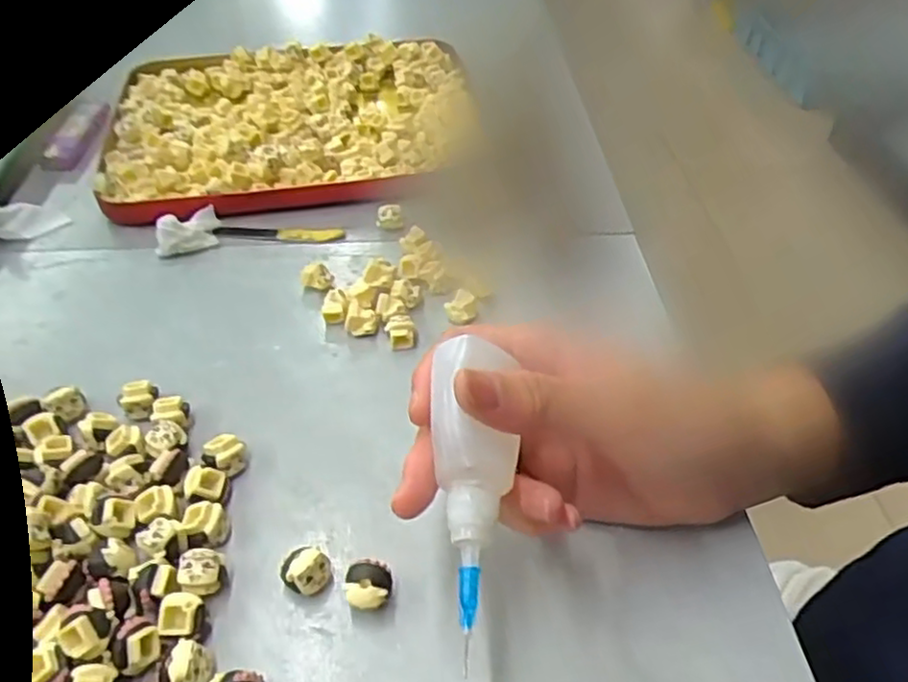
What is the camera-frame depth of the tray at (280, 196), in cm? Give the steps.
Opposite edges: (115, 113), (464, 74)
Physical span across the view ≈ 24.5 cm
Span in pixels = √((464 - 115)² + (113 - 74)²) = 351 px
Focal length ≈ 720 px
Depth = focal length × physical span / span in pixels = 720 × 24.5 / 351 = 50.3 cm
